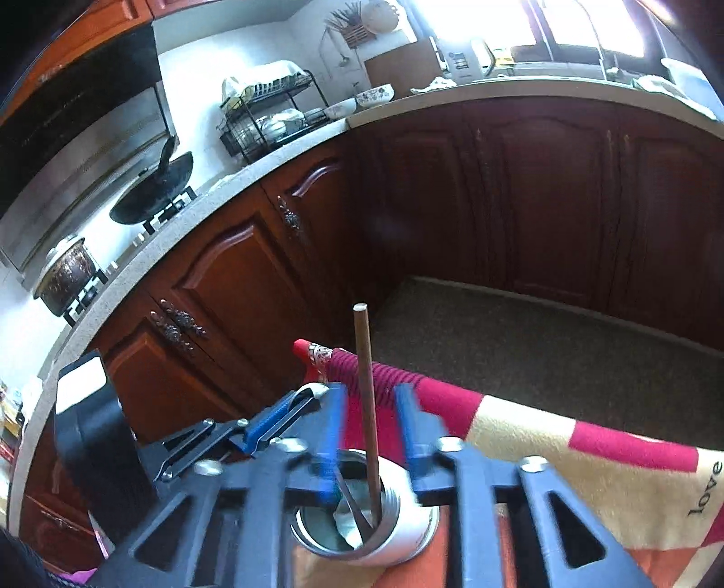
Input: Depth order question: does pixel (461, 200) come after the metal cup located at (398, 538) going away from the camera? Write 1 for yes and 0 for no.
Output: 1
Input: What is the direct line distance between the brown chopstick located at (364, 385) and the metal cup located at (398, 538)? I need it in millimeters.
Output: 121 millimeters
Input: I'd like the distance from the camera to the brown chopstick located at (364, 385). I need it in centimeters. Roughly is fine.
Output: 13 centimeters
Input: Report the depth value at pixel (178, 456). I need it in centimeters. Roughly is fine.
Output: 13 centimeters
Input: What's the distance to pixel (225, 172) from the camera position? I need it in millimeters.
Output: 1003 millimeters
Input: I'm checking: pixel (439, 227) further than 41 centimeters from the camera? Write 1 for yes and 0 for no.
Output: 1
